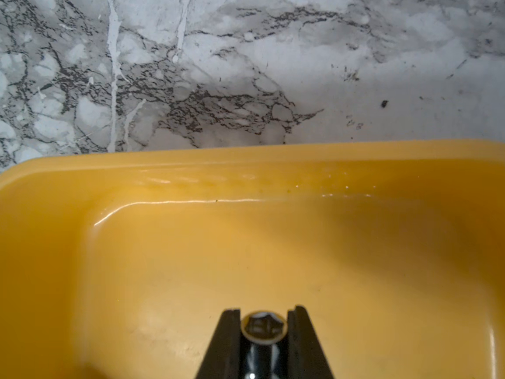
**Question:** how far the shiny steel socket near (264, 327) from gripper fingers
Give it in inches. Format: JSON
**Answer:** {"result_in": 0.8}

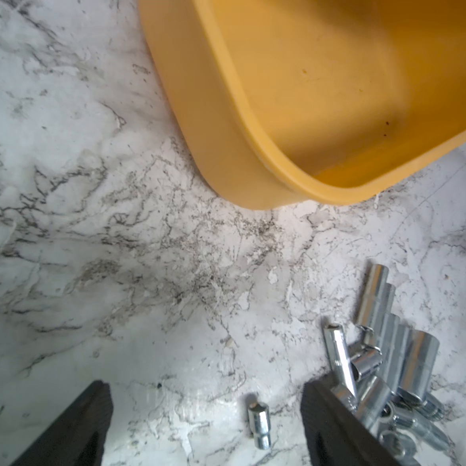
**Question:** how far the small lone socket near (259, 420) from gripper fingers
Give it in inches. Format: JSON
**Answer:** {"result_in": 2.6}

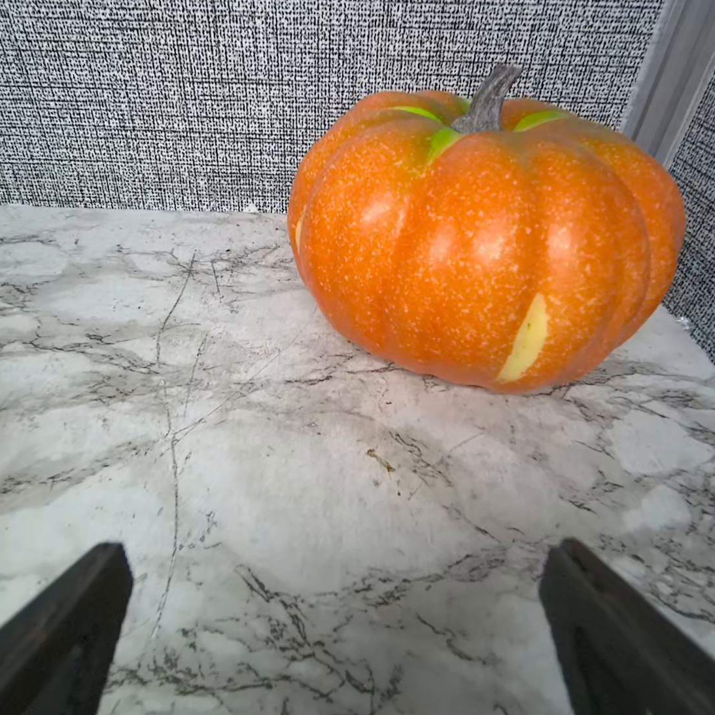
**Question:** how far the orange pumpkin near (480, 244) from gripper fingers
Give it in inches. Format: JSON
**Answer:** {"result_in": 5.5}

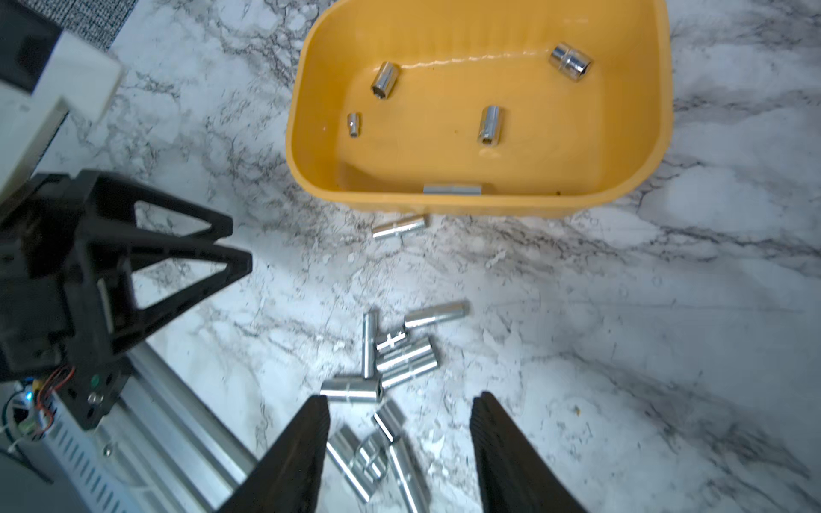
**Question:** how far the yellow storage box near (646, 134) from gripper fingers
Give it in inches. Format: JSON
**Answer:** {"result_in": 7.6}

